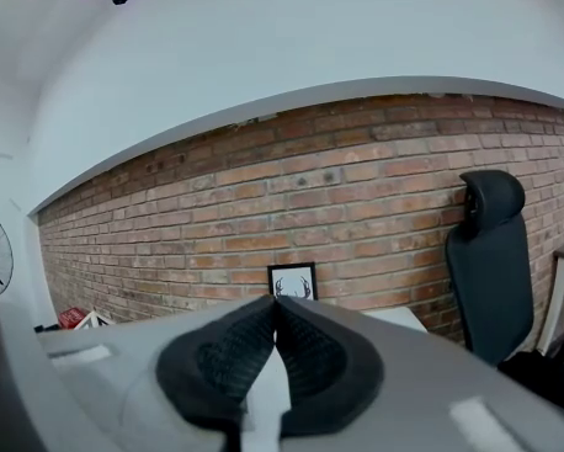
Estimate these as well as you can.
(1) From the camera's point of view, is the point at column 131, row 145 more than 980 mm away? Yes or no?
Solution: no
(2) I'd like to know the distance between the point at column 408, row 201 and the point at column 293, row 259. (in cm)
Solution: 40.9 cm
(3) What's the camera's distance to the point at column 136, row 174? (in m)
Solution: 0.712 m
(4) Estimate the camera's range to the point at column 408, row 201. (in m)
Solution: 0.518 m
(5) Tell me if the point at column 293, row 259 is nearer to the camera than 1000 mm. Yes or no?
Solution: yes
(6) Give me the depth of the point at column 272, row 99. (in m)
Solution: 0.441 m
